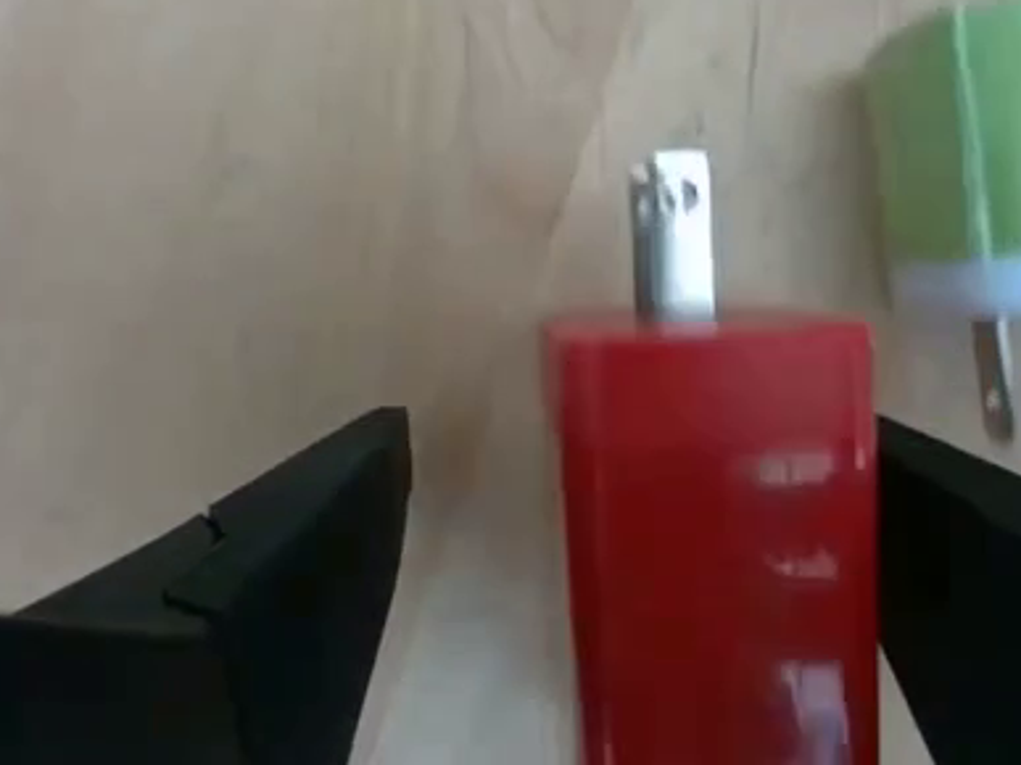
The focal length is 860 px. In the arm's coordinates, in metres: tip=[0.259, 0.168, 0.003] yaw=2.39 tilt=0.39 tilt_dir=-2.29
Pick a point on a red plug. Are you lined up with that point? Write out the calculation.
Red plug: pixel (713, 410)
Spot straight below the gripper: (613, 438)
Error right in the picture ≈ 0.007 m
Error up in the picture ≈ 0.008 m
Picture right, in the arm's axes = (cos(yaw), sin(yaw)) = (cos(2.39), sin(2.39)) = (-0.731, 0.683)
Picture up, in the arm's axes = (-sin(yaw), cos(yaw)) = (-0.683, -0.731)
Move = error right · picture right + error up · picture up = 0.007 · (-0.731, 0.683) + 0.008 · (-0.683, -0.731) = (-0.011, -0.001) m
New position = tip + move = (0.259, 0.168) + (-0.011, -0.001) = (0.248, 0.167) m
Length of the move = √((-0.011)² + (-0.001)²) = 0.011 m
Lined up (within 0.02 m)? 0.011 < 0.02, so yes
